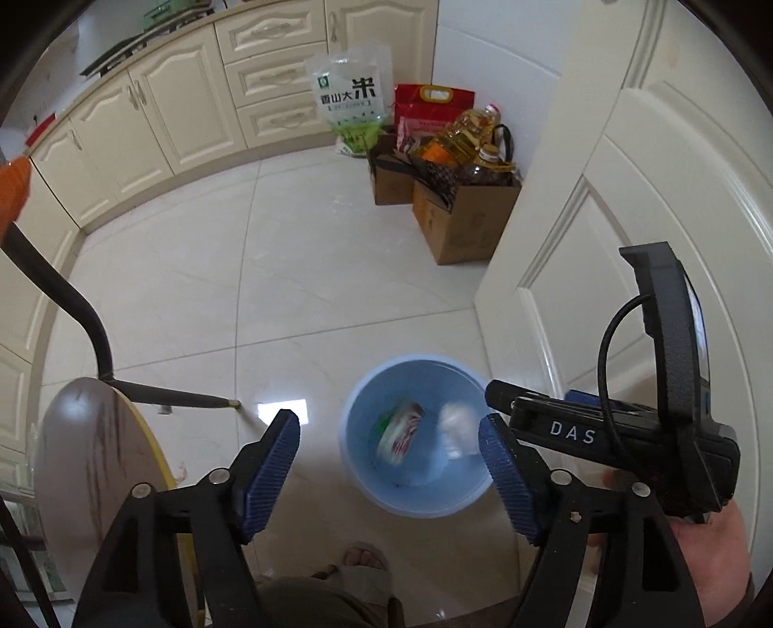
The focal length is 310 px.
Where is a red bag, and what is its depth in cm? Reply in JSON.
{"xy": [429, 108], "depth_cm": 77.1}
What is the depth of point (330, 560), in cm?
55.9
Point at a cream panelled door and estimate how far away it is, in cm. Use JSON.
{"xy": [628, 217], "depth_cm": 23.9}
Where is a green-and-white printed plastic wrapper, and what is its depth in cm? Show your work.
Location: (401, 429)
Edge pixels: (377, 421), (413, 438)
Span in the image = sqrt((413 - 377)**2 + (438 - 421)**2) = 40 px
True span ~ 8.4 cm
Depth = focal length * true span / span in the image = 310 * 8.4 / 40 = 65.1 cm
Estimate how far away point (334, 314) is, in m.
0.851
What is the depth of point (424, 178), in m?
0.734
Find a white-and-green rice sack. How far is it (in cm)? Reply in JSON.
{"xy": [350, 106], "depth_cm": 97.7}
